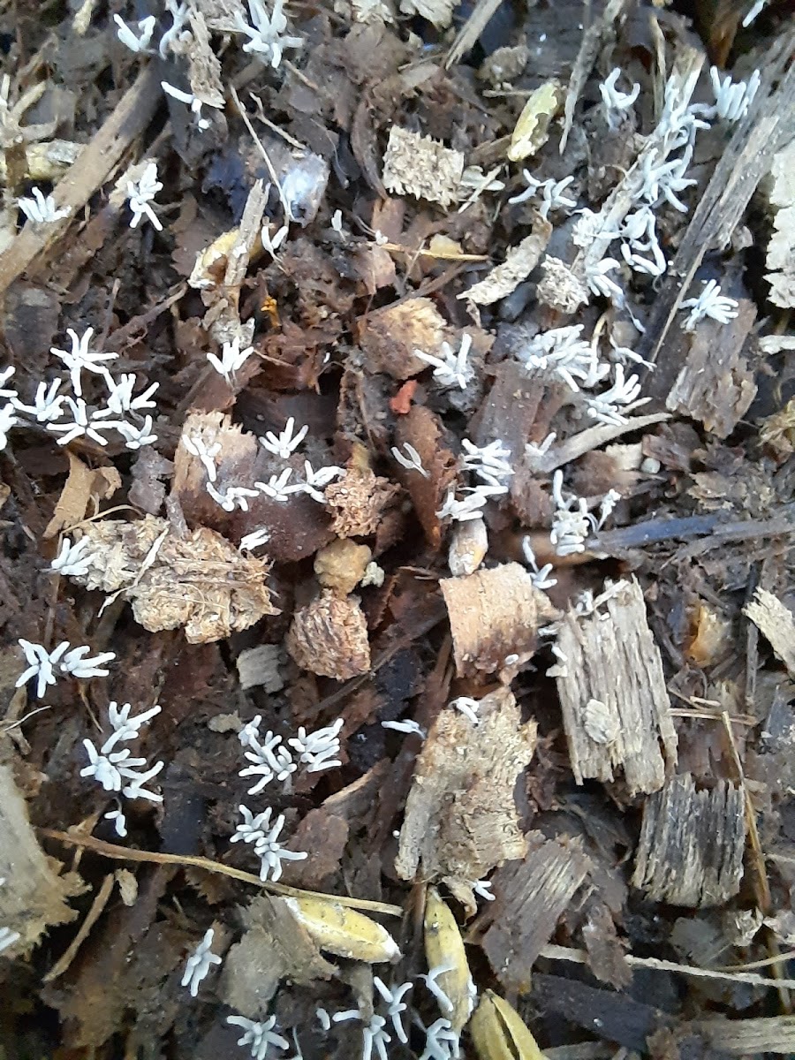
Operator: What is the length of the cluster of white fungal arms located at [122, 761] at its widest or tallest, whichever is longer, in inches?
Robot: About 0.4 inches
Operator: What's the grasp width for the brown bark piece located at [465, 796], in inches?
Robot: About 0.4 inches
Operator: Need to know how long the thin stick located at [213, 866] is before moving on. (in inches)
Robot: About 1.3 inches
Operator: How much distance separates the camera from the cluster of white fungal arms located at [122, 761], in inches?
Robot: About 3.6 inches
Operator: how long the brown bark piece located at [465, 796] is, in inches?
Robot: About 0.7 inches
